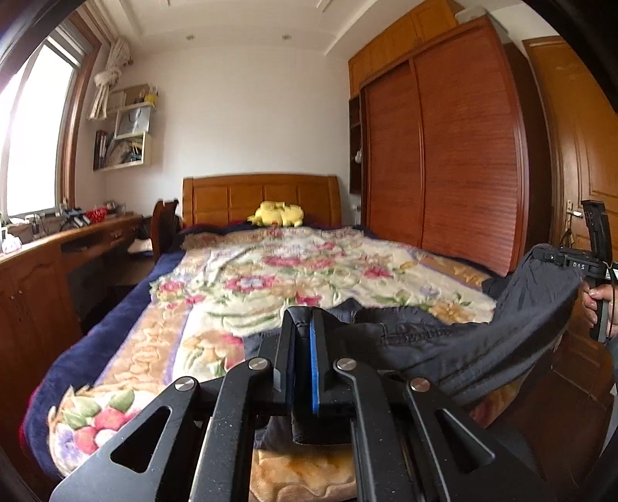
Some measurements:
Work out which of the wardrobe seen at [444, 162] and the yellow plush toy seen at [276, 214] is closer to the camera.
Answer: wardrobe
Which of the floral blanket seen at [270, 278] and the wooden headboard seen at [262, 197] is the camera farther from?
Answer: wooden headboard
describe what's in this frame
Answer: A bedroom seen past a black gripper, with a dark garment spread over a flowery bed and a second handheld gripper at the right holding one end of it.
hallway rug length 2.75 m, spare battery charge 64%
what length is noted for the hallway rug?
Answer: 2.75 m
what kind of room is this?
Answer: It's a bedroom with wooden furniture and a window on the left.
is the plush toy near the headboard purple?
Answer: No, it's yellow.
